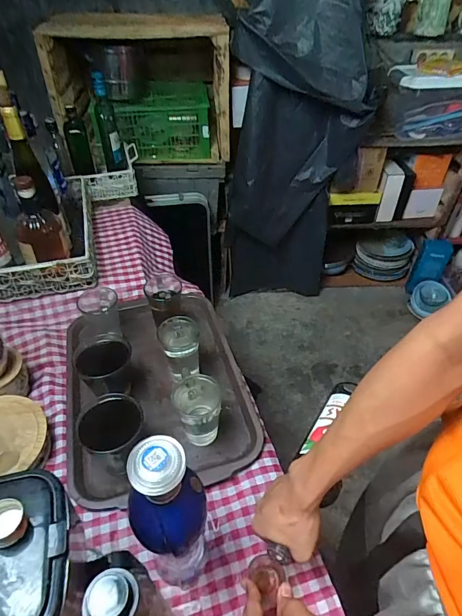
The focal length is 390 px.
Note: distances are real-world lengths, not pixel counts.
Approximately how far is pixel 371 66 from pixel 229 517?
1.581 meters

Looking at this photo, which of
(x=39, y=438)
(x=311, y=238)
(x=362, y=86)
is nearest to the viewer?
(x=39, y=438)

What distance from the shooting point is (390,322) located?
5.741 ft

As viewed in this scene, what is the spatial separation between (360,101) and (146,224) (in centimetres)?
77.1

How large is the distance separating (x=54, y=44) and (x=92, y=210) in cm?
56.0

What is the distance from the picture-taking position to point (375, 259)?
1818 mm

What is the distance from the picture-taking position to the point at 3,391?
0.633 metres

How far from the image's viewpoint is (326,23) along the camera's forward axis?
111.3 cm

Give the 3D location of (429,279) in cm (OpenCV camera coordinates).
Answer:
(87.7, -12.7, 172.8)

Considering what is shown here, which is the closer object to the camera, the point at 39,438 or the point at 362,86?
the point at 39,438

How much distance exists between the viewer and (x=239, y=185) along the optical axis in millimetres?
1486

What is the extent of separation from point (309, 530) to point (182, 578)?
184mm

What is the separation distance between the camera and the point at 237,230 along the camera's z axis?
1.638 m

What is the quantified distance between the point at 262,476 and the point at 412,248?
1.495 meters

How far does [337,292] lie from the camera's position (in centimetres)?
189.2

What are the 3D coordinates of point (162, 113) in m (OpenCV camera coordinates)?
(-0.236, -0.669, 1.346)

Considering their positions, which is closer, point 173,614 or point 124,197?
point 173,614

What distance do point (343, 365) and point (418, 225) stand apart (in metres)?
0.709

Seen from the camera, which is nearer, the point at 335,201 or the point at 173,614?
the point at 173,614

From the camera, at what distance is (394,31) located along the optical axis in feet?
4.749

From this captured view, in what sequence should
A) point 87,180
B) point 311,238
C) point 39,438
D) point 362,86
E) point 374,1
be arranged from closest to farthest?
point 39,438
point 87,180
point 362,86
point 374,1
point 311,238

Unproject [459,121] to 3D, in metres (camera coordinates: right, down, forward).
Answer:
(0.821, -0.671, 1.403)

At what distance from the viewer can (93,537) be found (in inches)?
20.54
